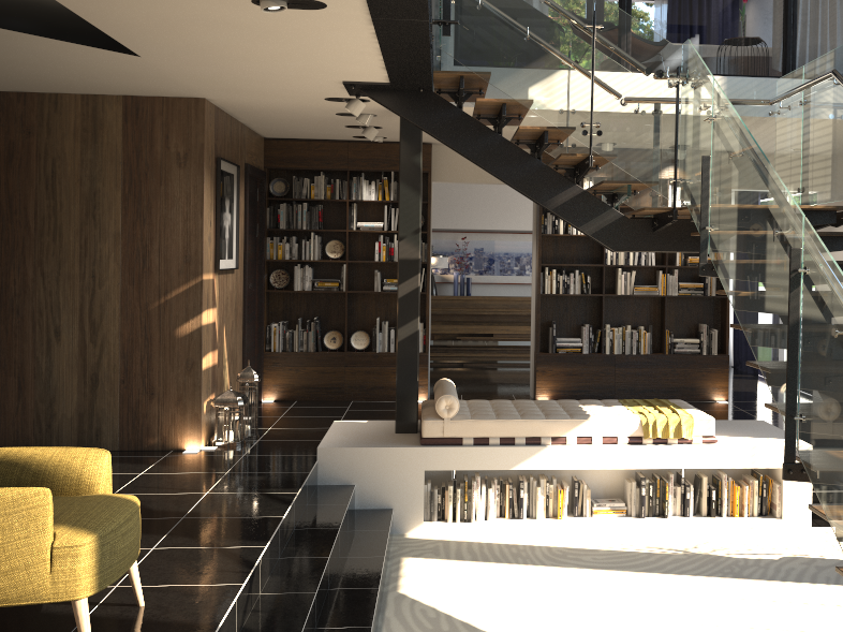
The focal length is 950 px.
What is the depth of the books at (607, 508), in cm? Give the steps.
Endpoints: (592, 509), (626, 509)
Physical span ≈ 26.7 cm
Span in pixels = 626 − 592 = 34 px
Distance = focal length × physical span ÷ span in pixels = 950 × 26.7 ÷ 34 = 746.0 cm
